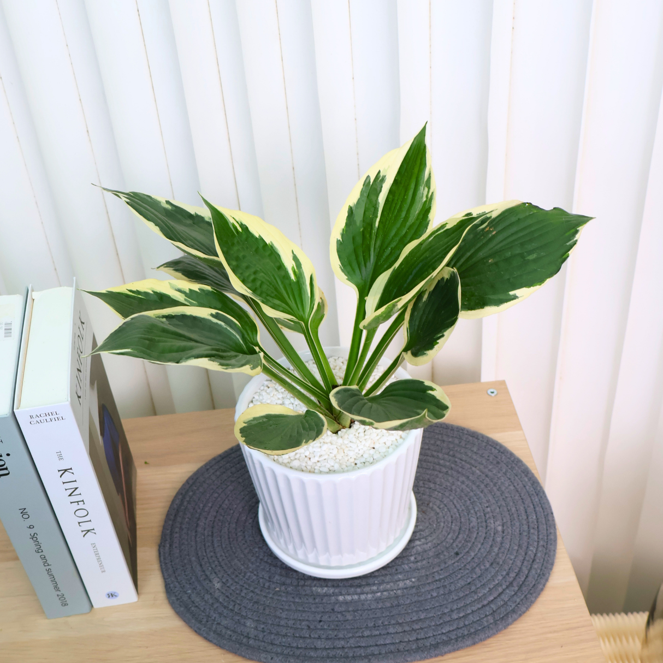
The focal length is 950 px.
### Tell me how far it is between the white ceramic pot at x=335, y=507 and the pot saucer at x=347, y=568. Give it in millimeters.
Around 81 mm

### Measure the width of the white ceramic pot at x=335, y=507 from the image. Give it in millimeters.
Around 131 mm

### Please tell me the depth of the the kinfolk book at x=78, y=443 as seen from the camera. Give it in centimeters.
Around 66.6 cm

